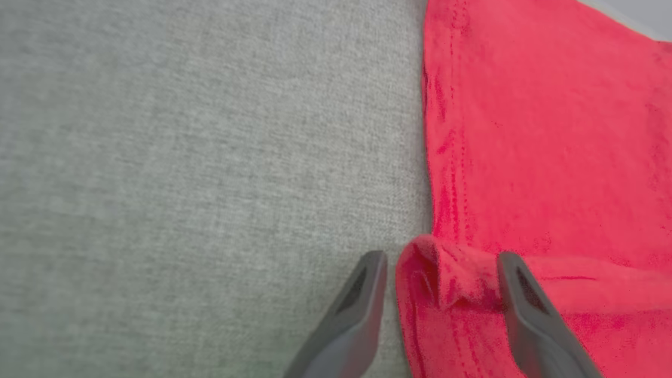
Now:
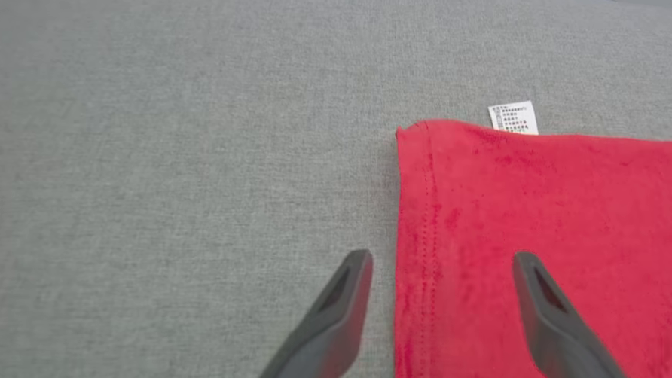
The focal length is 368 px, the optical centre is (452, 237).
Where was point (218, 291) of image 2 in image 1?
[66, 269]
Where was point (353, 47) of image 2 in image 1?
out of view
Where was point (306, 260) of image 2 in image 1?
[235, 240]
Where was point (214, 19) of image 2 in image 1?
out of view
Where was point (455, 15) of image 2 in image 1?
out of view
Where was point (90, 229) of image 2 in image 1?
out of view
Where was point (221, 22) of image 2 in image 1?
out of view
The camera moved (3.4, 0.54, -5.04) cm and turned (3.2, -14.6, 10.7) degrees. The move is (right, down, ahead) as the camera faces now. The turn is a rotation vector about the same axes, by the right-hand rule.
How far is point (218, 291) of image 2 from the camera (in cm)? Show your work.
Match in image 1: (66, 269)
Lens distortion: too large to triangulate
Estimated depth: about 15.6 cm
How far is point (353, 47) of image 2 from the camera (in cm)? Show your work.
Match in image 1: out of view, so can't triangulate
Estimated depth: about 22.6 cm
